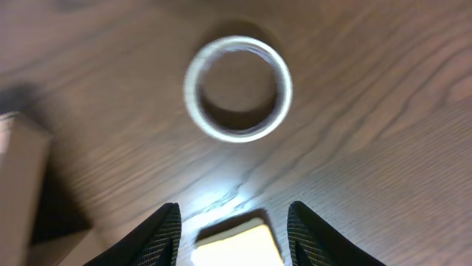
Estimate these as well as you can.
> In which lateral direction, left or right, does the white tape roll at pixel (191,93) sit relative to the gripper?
left
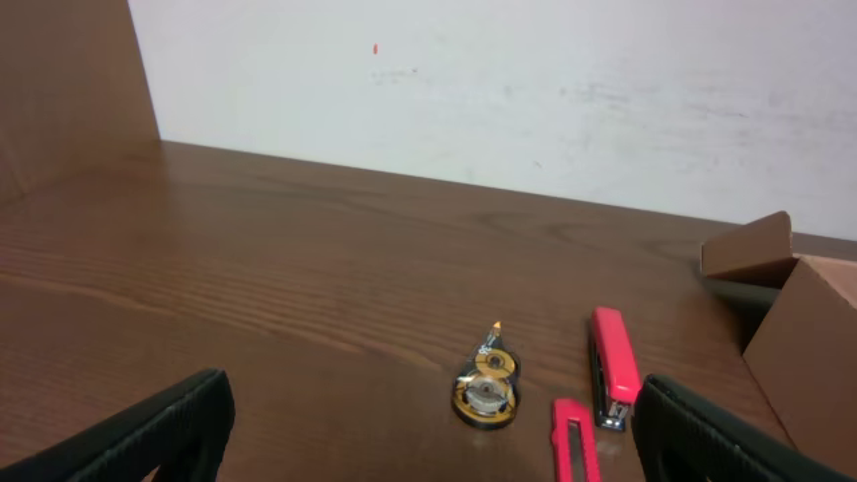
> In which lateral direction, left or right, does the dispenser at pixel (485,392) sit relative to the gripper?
right
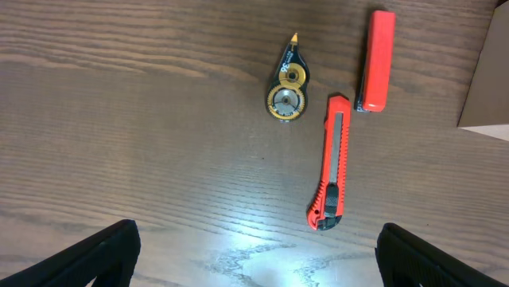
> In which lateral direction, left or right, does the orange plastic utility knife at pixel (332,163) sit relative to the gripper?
right
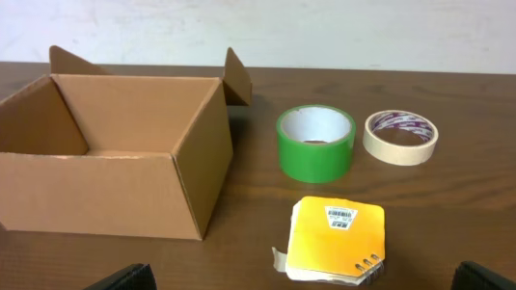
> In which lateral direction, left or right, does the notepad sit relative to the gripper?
right
